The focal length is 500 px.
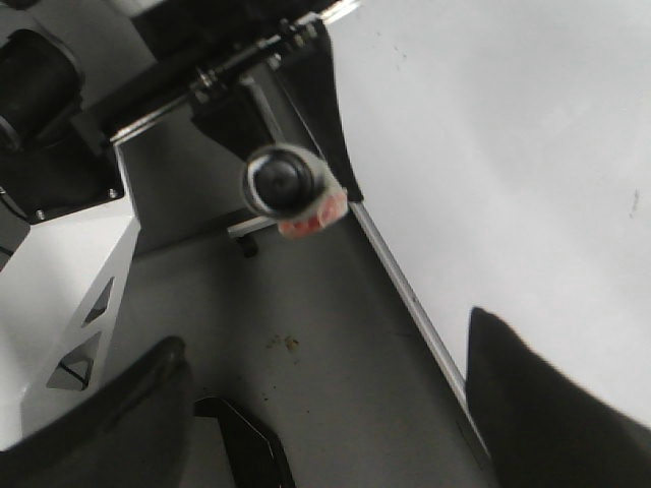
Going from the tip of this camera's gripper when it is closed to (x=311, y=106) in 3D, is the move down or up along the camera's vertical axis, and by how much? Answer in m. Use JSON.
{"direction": "up", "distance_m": 0.084}

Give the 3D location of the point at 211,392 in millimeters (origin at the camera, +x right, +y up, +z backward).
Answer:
(-258, -372, -1167)

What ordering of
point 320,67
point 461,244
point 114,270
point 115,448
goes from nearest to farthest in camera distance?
point 115,448 < point 320,67 < point 461,244 < point 114,270

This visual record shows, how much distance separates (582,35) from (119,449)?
0.43 m

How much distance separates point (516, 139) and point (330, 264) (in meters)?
0.88

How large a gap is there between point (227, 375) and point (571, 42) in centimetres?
102.2

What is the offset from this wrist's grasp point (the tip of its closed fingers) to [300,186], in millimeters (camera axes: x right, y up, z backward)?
(-10, 47, -54)

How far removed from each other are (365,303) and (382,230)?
68.4 centimetres

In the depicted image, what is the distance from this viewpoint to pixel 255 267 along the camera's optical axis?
1.33m

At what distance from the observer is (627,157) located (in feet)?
1.18

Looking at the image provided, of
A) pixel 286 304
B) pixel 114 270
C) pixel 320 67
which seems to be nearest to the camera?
pixel 320 67

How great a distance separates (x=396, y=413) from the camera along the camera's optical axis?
1.09 m

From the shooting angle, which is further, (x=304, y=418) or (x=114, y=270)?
(x=304, y=418)

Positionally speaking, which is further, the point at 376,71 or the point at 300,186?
the point at 376,71

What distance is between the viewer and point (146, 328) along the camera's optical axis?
126.0 centimetres

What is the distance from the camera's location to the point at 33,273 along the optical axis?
49.8cm

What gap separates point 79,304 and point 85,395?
144 mm

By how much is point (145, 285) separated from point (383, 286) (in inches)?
24.61

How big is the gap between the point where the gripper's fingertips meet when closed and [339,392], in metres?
1.07

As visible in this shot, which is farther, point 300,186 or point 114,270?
point 114,270

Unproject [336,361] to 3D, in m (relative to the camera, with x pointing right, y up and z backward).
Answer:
(0.032, -0.301, -1.169)

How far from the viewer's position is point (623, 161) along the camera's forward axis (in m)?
0.36

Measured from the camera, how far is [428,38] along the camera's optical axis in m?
0.51

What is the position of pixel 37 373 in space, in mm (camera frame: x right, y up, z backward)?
(-280, -139, -497)

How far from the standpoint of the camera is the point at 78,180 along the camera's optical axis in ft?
1.56

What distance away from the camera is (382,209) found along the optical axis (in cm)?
56.7

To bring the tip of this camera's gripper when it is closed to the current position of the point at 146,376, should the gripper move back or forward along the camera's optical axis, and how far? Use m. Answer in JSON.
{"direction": "back", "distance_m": 0.026}
